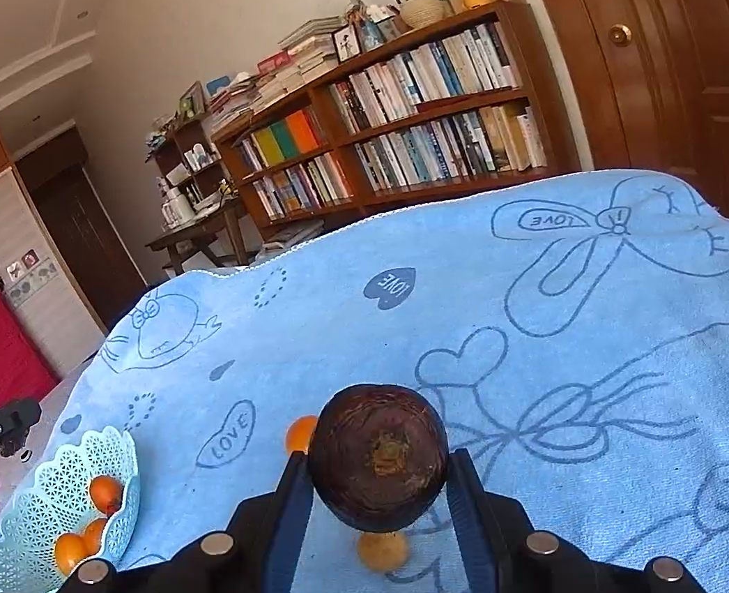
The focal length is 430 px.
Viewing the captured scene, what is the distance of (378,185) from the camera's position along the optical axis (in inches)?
66.54

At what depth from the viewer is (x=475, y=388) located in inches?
11.53

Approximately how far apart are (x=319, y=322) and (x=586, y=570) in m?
0.425

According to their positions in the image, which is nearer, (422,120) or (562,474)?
(562,474)

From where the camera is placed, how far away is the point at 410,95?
1.355 metres

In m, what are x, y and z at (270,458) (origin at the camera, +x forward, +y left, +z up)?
(0.321, 0.076, -0.128)

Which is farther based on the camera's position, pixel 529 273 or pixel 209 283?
pixel 209 283

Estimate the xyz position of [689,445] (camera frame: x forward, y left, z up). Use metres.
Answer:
(0.176, -0.181, -0.076)

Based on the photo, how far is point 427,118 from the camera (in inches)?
52.34

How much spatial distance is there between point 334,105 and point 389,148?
0.292 meters

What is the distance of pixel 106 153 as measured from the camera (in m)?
3.996

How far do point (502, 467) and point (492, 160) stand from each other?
4.113 ft

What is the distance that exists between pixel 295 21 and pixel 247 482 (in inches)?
76.25

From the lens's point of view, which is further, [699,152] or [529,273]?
[699,152]

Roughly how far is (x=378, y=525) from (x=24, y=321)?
3.974 meters

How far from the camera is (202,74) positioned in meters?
2.241

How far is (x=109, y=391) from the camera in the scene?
491 millimetres

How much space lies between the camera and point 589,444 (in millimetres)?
213

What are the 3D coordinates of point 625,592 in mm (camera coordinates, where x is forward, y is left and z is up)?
(53, -48, -52)

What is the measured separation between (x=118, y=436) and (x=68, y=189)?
601.5 cm

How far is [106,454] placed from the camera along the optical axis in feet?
1.217

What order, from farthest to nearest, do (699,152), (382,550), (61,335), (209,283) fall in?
1. (61,335)
2. (699,152)
3. (209,283)
4. (382,550)

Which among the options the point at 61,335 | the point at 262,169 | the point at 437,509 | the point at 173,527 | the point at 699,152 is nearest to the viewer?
the point at 437,509
